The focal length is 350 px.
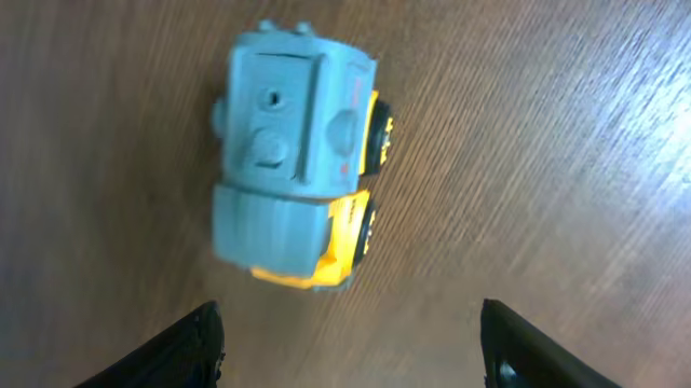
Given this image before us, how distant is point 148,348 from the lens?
2.70 inches

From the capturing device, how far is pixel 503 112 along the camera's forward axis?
0.16 meters

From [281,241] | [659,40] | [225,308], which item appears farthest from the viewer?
[225,308]

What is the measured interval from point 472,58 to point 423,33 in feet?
0.08

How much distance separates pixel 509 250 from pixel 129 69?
0.22 m

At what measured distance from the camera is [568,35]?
0.493 feet

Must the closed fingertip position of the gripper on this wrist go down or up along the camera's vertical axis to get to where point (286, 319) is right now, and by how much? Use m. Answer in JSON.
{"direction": "down", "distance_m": 0.037}

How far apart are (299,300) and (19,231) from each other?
193mm

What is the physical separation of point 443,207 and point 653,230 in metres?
0.09

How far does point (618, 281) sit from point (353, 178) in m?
0.14

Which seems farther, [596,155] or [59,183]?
[59,183]

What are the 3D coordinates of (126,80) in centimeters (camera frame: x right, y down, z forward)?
(-12.1, -6.3, 19.5)

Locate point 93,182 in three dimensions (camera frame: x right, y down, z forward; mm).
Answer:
(-151, -6, 210)

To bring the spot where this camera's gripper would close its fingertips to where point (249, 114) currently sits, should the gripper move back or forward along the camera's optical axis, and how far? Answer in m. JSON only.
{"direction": "forward", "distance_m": 0.020}

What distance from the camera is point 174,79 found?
18.9 centimetres

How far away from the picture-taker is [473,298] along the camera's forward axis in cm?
17.6

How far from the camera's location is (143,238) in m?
0.21

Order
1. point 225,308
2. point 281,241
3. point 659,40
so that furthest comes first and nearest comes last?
point 225,308, point 659,40, point 281,241

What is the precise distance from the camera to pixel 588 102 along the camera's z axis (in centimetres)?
15.3

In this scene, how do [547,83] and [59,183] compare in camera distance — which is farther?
[59,183]

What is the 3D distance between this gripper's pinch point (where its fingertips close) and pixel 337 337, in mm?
110

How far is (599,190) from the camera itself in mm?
157

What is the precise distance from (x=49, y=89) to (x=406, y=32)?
0.21m

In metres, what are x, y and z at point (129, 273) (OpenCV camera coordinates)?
(-0.132, 0.050, 0.215)

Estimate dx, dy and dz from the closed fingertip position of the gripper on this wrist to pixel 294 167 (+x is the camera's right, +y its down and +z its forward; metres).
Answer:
(-0.015, -0.043, 0.019)

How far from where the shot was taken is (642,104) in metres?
0.15
